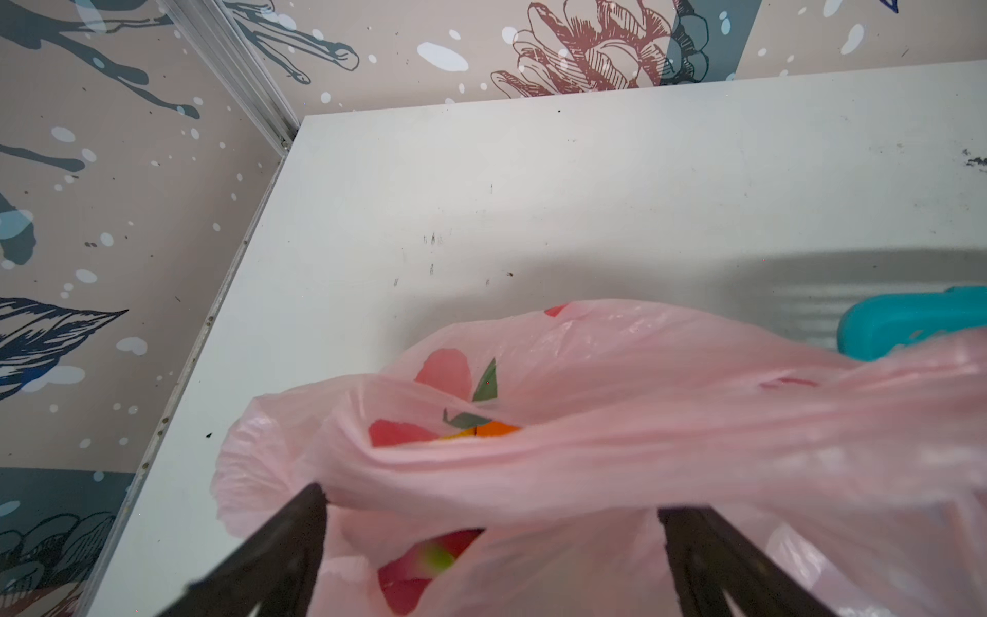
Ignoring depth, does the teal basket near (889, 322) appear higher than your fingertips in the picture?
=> Yes
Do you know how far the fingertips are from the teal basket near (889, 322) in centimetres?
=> Approx. 23.6 centimeters
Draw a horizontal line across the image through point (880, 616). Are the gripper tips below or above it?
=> Above
